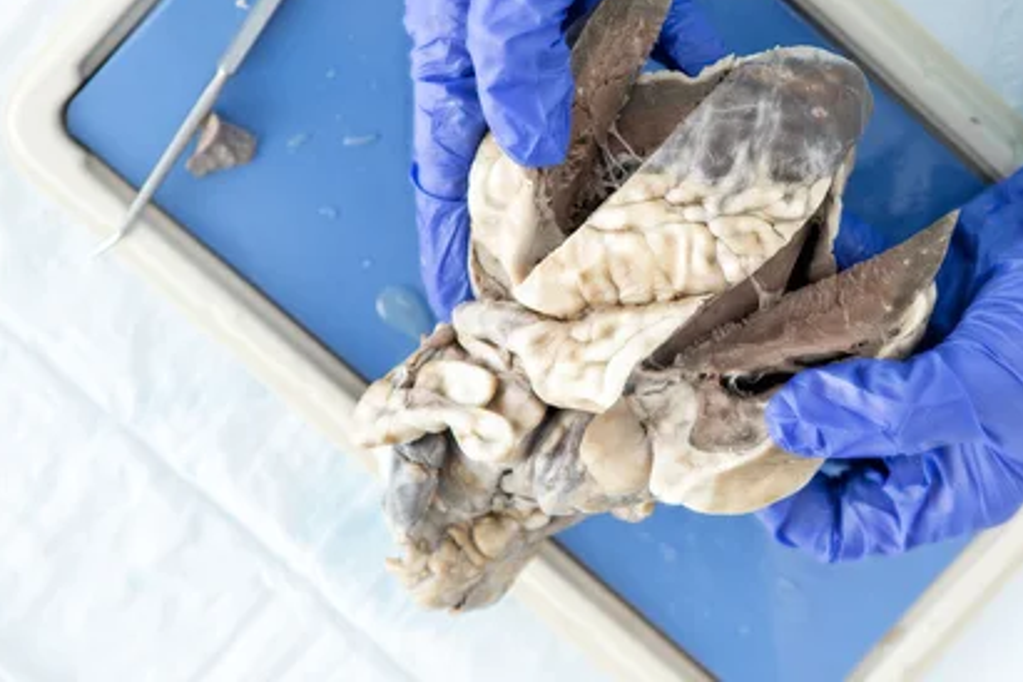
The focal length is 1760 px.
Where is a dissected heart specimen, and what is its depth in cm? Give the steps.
Position in the image: (635, 307)
Edges: (406, 581), (850, 63)
Size in the image = sqrt((850 - 406)**2 + (581 - 63)**2) = 682 px
Physical size ~ 18.2 cm
Distance from the camera = focal length * physical size / size in the image = 1760 * 18.2 / 682 = 47.0 cm
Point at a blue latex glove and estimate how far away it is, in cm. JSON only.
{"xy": [991, 364], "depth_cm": 50.2}
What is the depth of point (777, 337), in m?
0.471
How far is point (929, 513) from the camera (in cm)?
52.4
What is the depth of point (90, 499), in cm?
59.9
